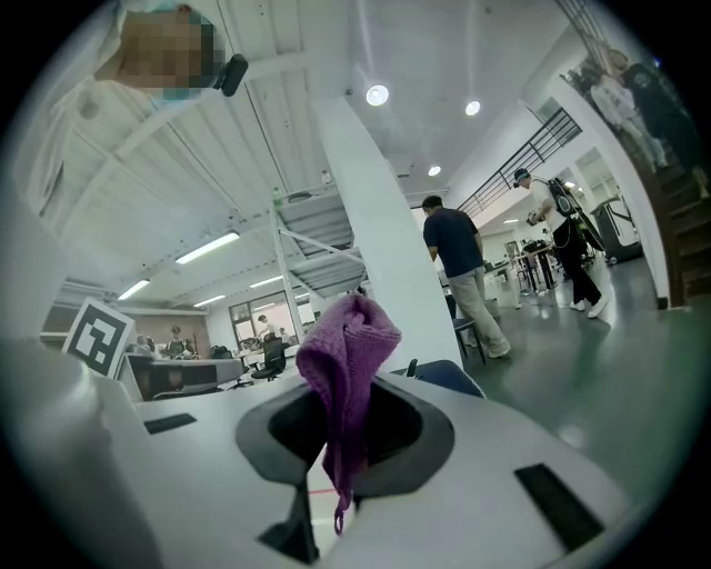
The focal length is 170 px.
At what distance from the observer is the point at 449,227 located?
3.826 feet

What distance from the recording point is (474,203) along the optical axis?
499.6 cm

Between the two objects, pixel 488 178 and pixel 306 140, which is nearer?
pixel 306 140

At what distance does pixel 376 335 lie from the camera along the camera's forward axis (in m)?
0.079

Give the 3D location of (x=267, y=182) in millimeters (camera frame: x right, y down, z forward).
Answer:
(-1039, -1269, 1751)

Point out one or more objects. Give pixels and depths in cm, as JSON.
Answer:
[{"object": "cloth", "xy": [343, 366], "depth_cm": 7.3}]

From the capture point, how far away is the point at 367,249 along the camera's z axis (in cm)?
73.5

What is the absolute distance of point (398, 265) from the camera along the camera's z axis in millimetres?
675

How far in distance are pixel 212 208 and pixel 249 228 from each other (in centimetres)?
63.9

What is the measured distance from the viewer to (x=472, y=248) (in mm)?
1175

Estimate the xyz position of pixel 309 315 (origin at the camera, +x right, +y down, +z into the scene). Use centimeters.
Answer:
(-142.8, 100.0, 554.1)

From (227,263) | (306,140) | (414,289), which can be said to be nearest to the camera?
(414,289)

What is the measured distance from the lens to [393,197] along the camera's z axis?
2.328ft

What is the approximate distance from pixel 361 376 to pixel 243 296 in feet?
17.507

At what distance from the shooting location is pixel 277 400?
6.3 centimetres

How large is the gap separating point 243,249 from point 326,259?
300.0 cm

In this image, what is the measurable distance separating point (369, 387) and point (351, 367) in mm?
16

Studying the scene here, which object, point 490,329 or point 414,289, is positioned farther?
point 490,329
